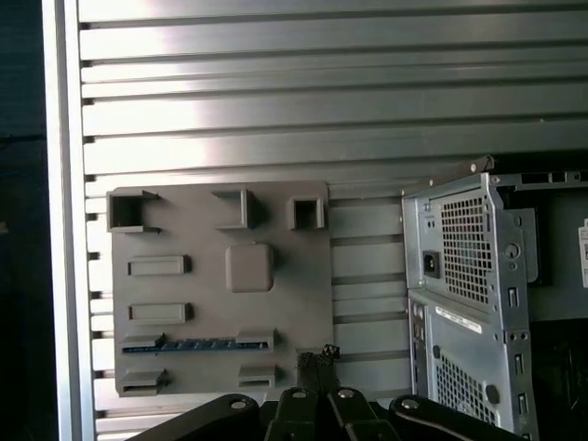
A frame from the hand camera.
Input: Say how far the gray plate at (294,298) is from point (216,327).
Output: around 8.3 centimetres
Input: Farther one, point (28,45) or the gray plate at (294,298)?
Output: point (28,45)
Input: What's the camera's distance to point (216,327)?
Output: around 36.4 centimetres
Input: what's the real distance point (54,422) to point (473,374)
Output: around 136.7 centimetres
